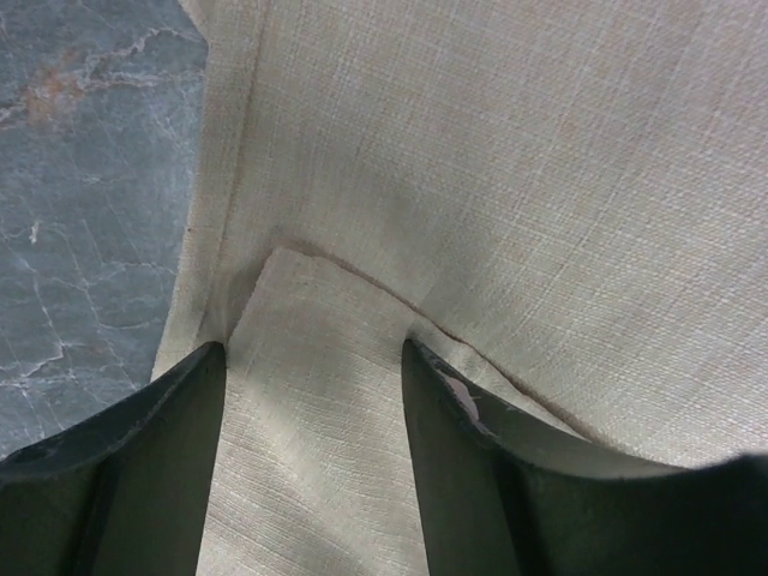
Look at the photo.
> Ignoring left-right and up-down, how far ahead of the fingers along the approach axis is the cloth @ (537, 159) (inches)?
0.9 in.
> The cloth @ (537, 159) is on the left or the right of the end effector?
Right.
